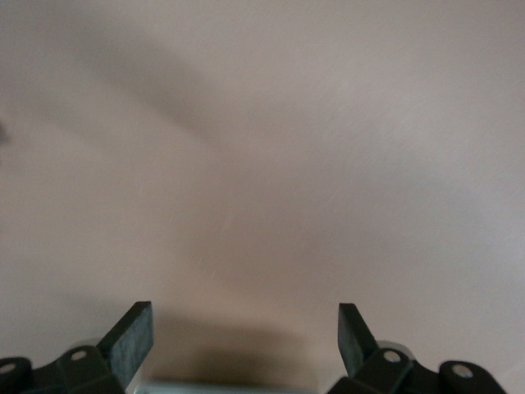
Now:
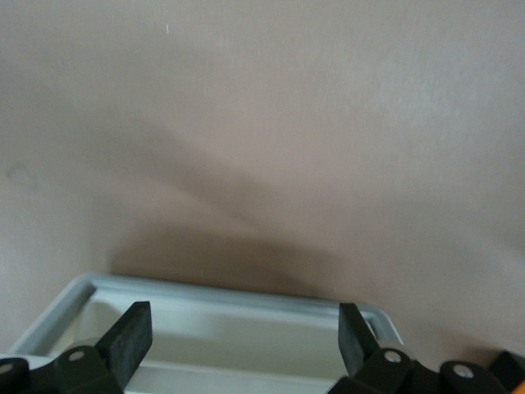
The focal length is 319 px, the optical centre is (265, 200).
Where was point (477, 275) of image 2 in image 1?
hidden
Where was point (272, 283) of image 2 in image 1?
[256, 382]
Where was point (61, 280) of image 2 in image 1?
hidden
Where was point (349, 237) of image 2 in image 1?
[305, 362]
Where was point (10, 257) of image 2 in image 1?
hidden
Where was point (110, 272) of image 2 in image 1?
[152, 379]
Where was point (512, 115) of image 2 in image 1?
[397, 315]
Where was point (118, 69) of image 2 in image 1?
[178, 291]
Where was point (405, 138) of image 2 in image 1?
hidden
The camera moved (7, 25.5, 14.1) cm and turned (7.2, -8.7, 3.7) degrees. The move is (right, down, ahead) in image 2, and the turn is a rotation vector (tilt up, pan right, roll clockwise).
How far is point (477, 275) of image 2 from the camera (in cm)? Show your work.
Match in image 1: hidden, so can't triangulate
Depth by eye: about 28.7 cm
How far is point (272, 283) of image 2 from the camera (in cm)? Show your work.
Match in image 1: (256, 382)
Lens distortion: small
Corrected for the turn = (256, 382) rotated by (-7.2, 8.7, -3.7) degrees = (320, 441)
Parallax in y = 441 - 283 = 158 px
Pixels from centre = 441 - 200 = 241 px
Depth = (focal length * move down - pixels from centre * move ahead) / parallax = (319 * 25.5 - 241 * 14.1) / 158 = (8134.5 - 3398.1) / 158 = 4736.4 / 158 = 30.0 cm
